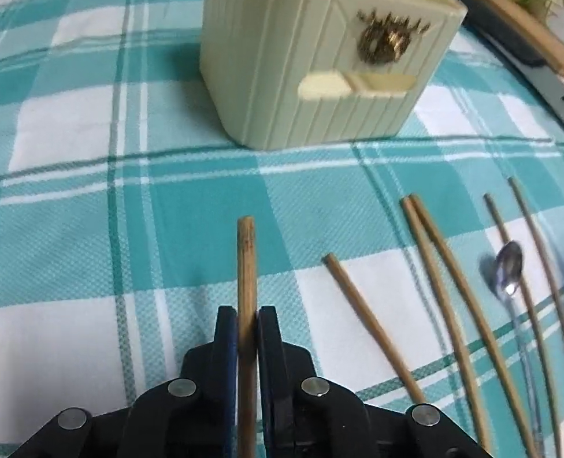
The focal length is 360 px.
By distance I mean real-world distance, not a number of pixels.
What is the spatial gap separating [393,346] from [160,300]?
0.13m

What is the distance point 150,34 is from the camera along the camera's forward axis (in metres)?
0.29

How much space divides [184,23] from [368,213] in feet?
0.88

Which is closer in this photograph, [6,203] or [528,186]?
[6,203]

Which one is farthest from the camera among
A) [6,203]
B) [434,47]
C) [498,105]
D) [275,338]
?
[498,105]

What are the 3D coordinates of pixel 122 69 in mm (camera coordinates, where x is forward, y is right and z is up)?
(259, -132, 136)

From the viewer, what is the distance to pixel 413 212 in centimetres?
23.9

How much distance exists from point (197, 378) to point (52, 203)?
0.550 feet

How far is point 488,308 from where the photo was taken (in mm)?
216

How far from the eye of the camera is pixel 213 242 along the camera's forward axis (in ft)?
0.65

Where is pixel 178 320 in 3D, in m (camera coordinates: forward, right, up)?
(0.170, -0.051, -0.046)

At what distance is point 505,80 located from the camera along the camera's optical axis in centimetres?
43.7

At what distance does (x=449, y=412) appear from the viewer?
6.77 inches

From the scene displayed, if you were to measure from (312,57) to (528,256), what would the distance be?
238 millimetres

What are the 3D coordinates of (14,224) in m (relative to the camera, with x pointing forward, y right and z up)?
(0.171, -0.160, 0.002)

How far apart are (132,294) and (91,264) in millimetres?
30

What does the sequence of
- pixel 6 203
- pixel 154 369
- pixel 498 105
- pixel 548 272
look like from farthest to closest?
1. pixel 498 105
2. pixel 548 272
3. pixel 6 203
4. pixel 154 369

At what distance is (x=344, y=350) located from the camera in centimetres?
18.1

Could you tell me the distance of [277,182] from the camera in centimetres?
22.9

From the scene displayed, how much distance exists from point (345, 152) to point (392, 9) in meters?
0.11

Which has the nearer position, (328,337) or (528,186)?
(328,337)

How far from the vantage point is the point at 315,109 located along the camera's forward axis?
8.68 inches
